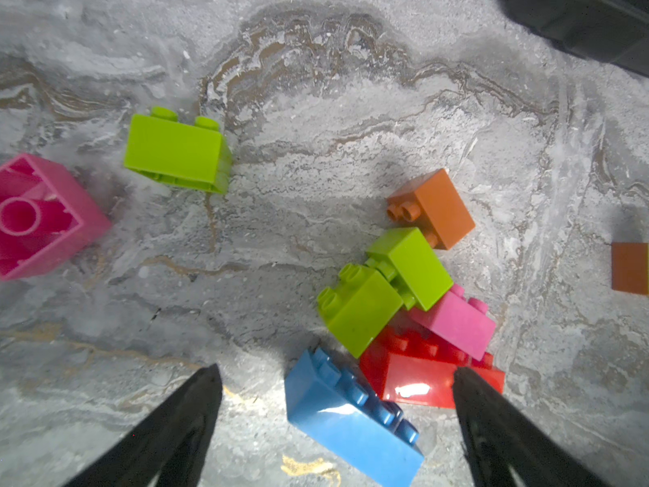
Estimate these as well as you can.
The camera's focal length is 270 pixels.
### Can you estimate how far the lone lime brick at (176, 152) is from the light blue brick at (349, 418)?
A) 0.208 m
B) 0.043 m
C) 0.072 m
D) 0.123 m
D)

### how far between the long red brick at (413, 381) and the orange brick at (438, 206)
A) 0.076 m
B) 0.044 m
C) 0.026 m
A)

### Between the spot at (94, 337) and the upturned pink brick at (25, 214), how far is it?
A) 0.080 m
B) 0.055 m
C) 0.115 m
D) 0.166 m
B)

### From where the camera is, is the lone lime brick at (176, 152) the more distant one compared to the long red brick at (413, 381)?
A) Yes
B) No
B)

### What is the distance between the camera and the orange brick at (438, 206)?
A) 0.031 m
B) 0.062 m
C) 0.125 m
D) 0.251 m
C)

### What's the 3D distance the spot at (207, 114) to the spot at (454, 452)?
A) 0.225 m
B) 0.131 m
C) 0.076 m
A)

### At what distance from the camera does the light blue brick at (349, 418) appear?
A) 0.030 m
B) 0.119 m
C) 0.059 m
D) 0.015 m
B)

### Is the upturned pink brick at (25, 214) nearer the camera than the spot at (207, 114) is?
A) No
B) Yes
B)

